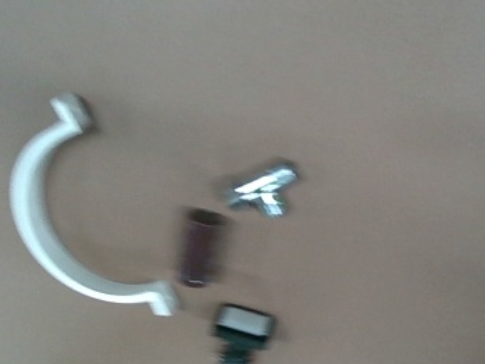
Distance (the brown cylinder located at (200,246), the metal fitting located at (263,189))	0.073 m
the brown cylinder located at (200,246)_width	0.034 m
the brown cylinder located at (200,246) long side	0.065 m
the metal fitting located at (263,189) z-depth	0.430 m
